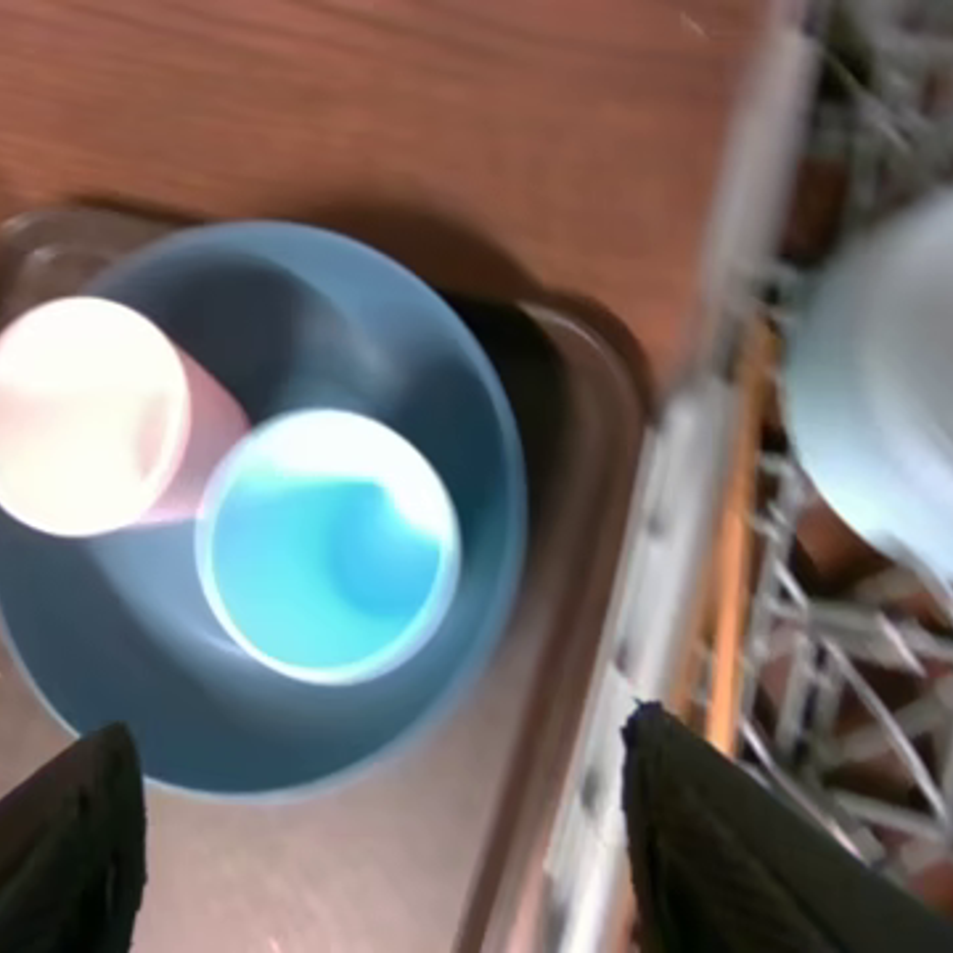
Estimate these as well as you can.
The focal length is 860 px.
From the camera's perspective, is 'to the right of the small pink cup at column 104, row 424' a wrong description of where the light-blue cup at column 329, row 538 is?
no
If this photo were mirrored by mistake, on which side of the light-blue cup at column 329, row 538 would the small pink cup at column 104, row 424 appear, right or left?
right
